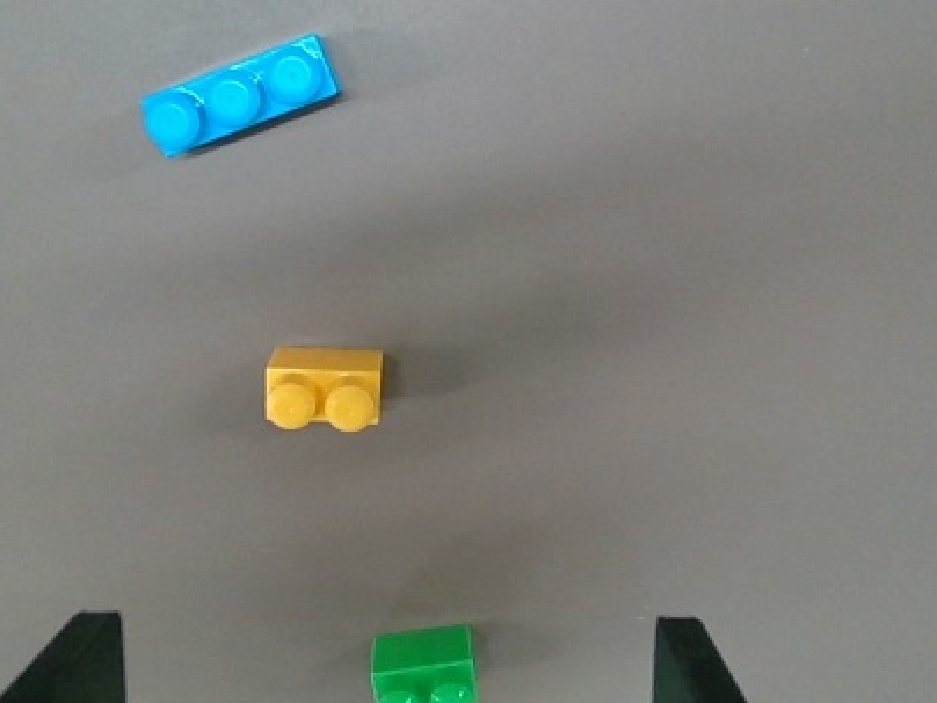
How do I reposition the tool tip sideways and up or down so it's aimed at the block located at (240, 98), in mm? -> Slide 92 mm to the left and 134 mm up.
How far forward, along the gripper's axis, is the block located at (240, 98) from the tips of the jaws, in mm? -> About 285 mm, forward only.
Does the TCP fall short of the green brick after 100 mm along its heading? (Y/N) -> Y
In the wrist-mounted camera's picture, how far above or below the tool's aim does the green brick appear, in mm? -> 195 mm down in the tool frame.
